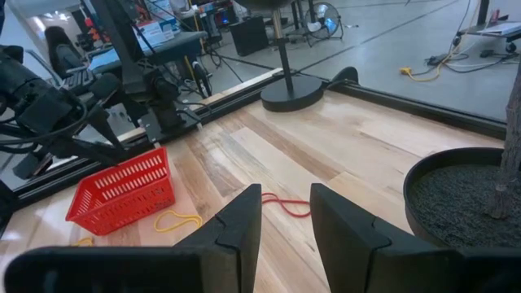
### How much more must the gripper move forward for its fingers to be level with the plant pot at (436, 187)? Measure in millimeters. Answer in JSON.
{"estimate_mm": 98}

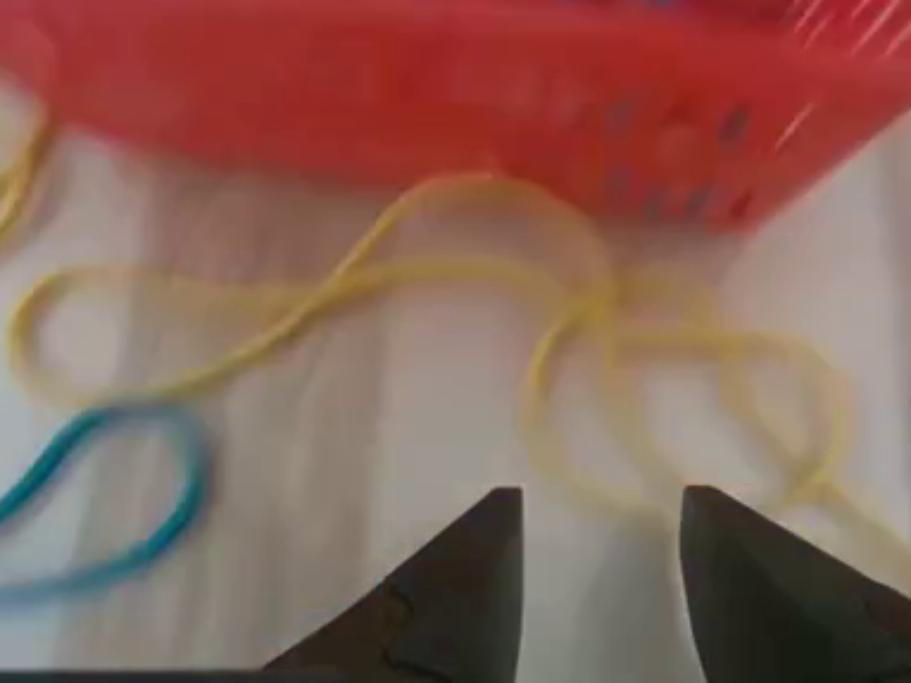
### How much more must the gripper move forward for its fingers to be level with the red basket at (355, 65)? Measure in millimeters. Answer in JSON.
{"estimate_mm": 11}

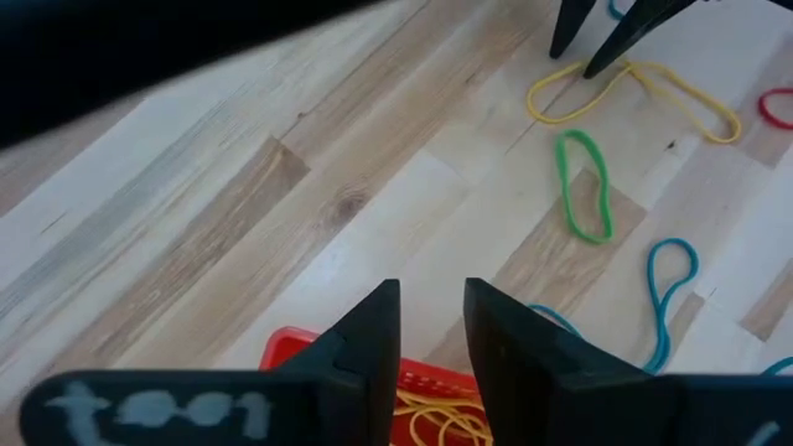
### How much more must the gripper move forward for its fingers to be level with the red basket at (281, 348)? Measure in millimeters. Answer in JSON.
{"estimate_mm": 47}

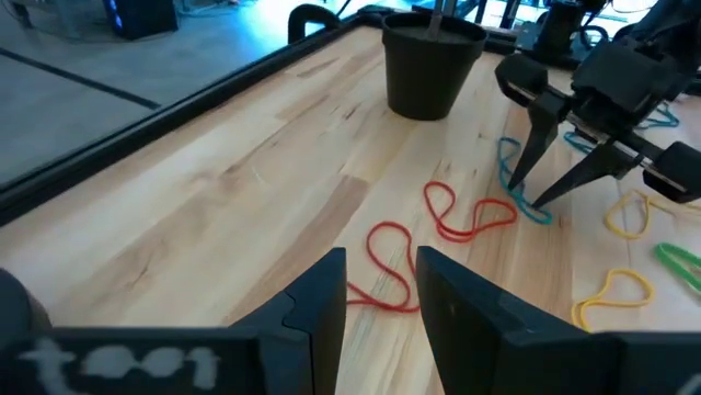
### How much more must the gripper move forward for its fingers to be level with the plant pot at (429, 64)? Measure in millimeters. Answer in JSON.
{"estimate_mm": 317}

